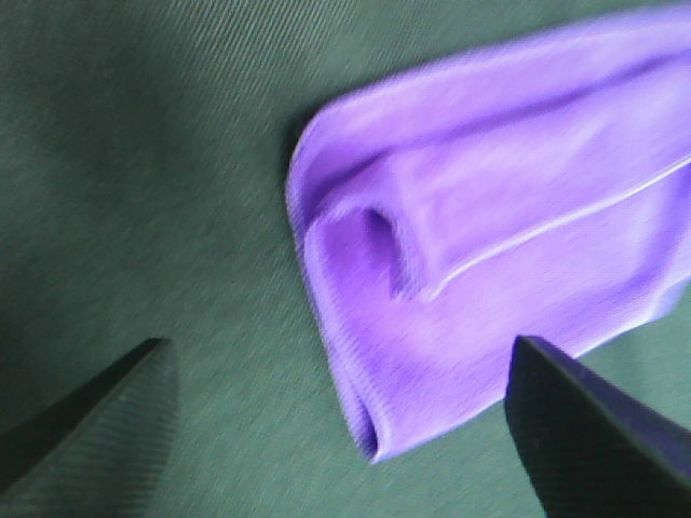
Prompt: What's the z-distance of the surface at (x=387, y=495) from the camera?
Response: Roughly 0.239 metres

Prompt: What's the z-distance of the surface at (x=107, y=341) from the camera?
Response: Roughly 0.165 metres

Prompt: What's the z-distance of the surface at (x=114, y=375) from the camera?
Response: Roughly 0.097 metres

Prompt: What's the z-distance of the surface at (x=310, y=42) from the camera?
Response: Roughly 0.176 metres

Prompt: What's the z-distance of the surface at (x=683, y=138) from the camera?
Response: Roughly 0.256 metres

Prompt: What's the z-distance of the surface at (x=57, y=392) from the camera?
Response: Roughly 0.160 metres

